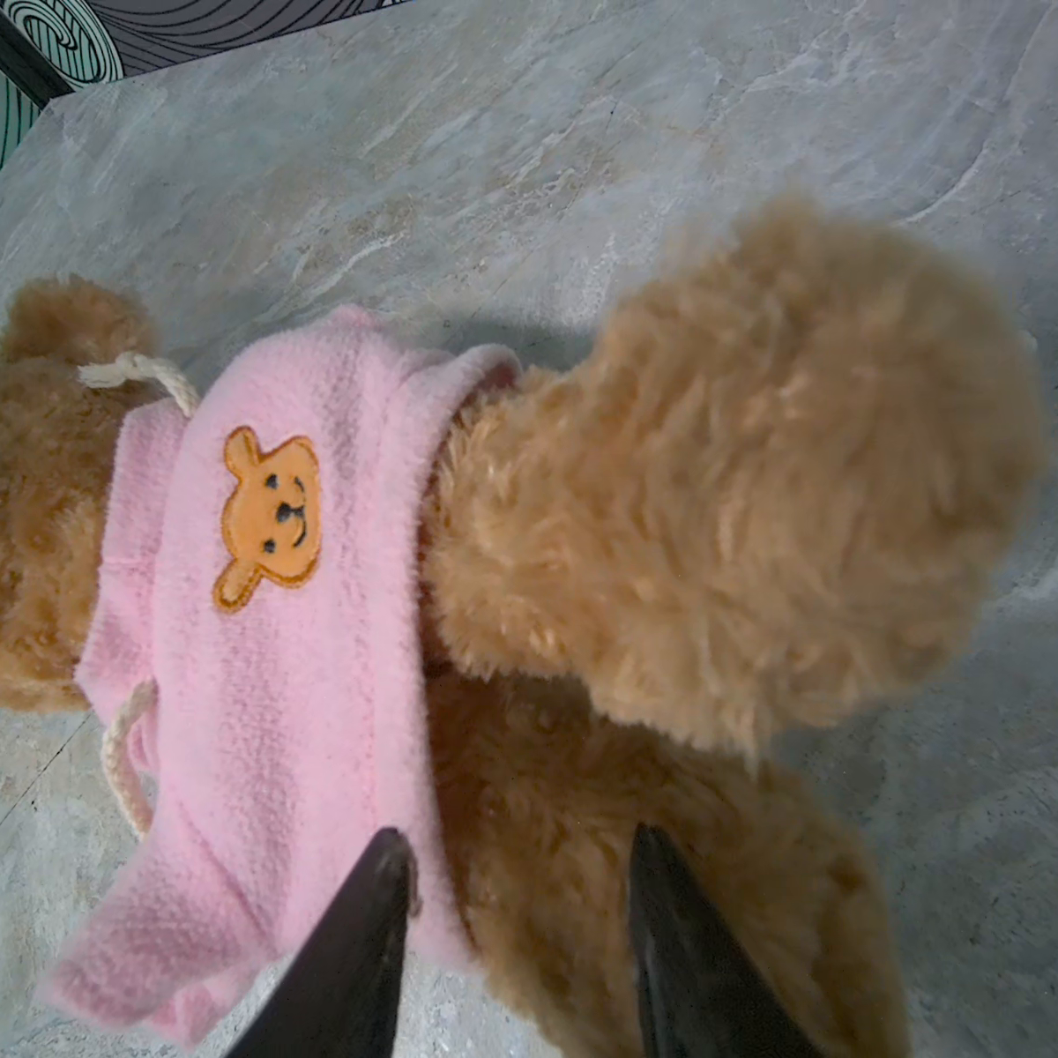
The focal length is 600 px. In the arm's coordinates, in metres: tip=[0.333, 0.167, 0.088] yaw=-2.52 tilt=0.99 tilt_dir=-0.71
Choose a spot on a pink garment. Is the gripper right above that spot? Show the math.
Pink garment: at (276, 698)
Spot straight below the gripper: (524, 859)
Error right in the picture ~ -0.056 m
Error up in the picture ~ 0.029 m
Picture right, in the arm's axes = (cos(yaw), sin(yaw)) = (cos(-2.52), sin(-2.52)) = (-0.813, -0.582)
Picture up, in the arm's axes = (-sin(yaw), cos(yaw)) = (0.582, -0.813)
Move = error right * picture right + error up * picture up = -0.056 * (-0.813, -0.582) + 0.029 * (0.582, -0.813) = (0.062, 0.009) m
New position = tip + move = (0.333, 0.167) + (0.062, 0.009) = (0.395, 0.176) m
Distance to move = sqrt(0.062**2 + 0.009**2) = 0.063 m
Lined up (within 0.02 m)? 0.063 >= 0.02, so no
